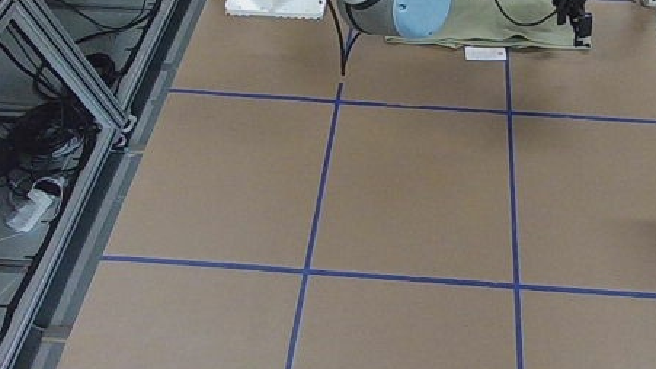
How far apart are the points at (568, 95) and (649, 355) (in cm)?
57.7
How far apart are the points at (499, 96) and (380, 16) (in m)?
0.542
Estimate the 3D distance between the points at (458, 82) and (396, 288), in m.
0.515
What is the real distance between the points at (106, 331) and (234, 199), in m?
0.318
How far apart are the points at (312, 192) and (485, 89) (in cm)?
46.9
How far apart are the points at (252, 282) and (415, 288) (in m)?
0.306
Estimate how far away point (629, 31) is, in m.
1.388
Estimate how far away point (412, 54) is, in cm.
133.9
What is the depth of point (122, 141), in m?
2.122
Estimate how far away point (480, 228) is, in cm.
107.0
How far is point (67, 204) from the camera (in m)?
1.861
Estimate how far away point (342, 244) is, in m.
1.053
